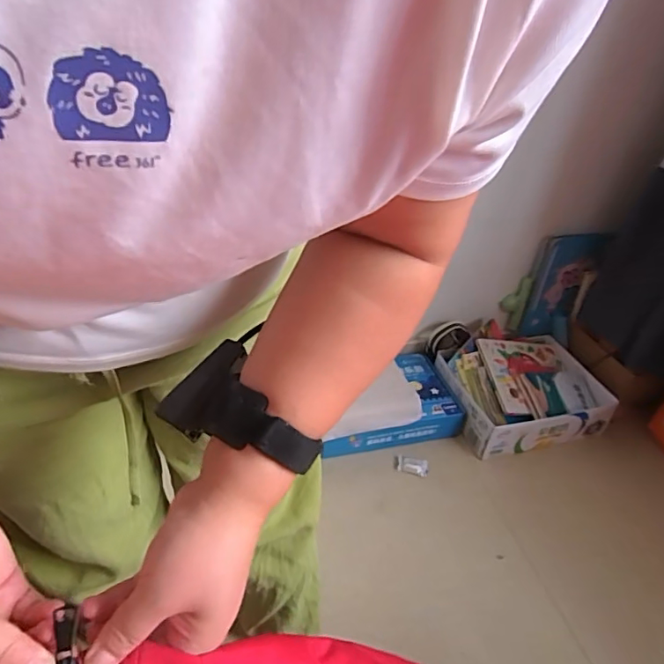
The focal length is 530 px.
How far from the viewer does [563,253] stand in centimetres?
135.2

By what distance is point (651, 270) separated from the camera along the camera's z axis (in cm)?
118.7

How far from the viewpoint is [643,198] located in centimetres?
117.3

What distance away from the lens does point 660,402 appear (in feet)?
4.091

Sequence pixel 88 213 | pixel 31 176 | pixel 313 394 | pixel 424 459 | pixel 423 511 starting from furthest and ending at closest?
1. pixel 424 459
2. pixel 423 511
3. pixel 313 394
4. pixel 88 213
5. pixel 31 176

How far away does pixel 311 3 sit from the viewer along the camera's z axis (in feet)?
0.498

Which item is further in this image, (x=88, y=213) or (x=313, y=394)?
(x=313, y=394)

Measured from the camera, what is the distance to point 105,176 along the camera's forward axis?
17.2 centimetres

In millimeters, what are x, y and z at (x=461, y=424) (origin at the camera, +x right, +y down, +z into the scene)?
(300, 214, 1241)

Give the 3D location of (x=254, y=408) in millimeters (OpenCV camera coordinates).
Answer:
(-45, 44, 312)

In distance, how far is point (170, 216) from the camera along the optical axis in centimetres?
19.6

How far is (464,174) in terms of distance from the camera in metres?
0.246

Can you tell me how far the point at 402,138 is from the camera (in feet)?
0.644

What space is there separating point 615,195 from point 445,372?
54.9 centimetres

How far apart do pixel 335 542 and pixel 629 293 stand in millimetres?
883

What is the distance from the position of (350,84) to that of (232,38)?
0.038m

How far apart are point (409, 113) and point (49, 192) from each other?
0.123m

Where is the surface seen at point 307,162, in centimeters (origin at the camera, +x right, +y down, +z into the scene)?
(-0.9, -6.1, 19.2)

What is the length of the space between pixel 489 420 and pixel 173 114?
1.114 m

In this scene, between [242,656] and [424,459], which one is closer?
[242,656]

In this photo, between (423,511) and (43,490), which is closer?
(43,490)

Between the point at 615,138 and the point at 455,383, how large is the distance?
0.636 m

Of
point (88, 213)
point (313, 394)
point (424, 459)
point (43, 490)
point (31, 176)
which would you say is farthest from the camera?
point (424, 459)
